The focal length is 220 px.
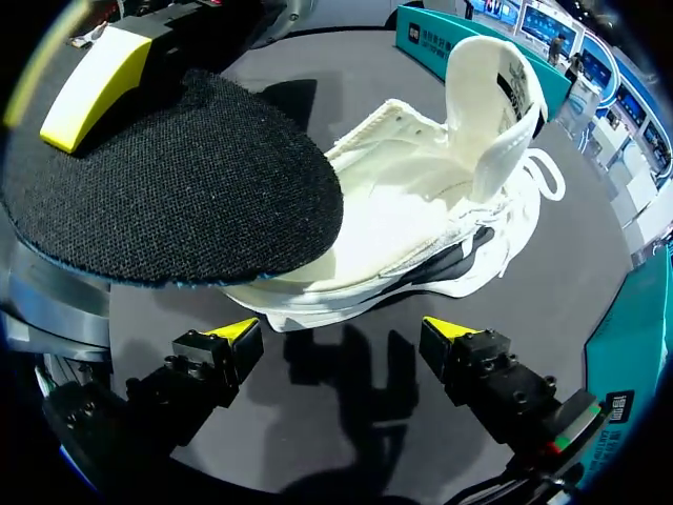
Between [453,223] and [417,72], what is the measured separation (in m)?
0.462

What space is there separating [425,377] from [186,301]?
229mm

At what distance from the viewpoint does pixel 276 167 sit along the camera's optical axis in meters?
0.080

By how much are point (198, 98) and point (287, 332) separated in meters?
0.168

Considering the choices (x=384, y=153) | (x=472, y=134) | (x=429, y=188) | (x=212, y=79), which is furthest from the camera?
(x=429, y=188)

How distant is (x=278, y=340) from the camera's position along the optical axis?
6.45 inches

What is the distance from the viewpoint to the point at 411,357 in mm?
154

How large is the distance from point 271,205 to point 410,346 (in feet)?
0.491

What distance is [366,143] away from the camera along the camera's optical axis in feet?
0.378

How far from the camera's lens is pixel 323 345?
162 millimetres

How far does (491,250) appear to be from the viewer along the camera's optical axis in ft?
0.447

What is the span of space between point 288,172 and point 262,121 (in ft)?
0.088

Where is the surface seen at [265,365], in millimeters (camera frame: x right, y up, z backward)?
(-62, -101, -155)

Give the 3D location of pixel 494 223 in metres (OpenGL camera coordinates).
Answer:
(0.100, 0.012, -0.121)

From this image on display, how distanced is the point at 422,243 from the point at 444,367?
0.184 feet

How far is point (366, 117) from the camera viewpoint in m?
0.273

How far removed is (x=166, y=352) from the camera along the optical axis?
0.505 feet

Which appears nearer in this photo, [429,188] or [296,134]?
[296,134]

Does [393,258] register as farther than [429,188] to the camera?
No

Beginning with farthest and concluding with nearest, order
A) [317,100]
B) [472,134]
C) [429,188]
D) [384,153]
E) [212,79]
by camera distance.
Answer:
1. [317,100]
2. [429,188]
3. [384,153]
4. [472,134]
5. [212,79]

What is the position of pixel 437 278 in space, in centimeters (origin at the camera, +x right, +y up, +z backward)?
(6.6, -2.5, -14.1)

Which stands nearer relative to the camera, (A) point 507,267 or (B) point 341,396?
(B) point 341,396

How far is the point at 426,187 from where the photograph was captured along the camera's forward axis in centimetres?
16.9
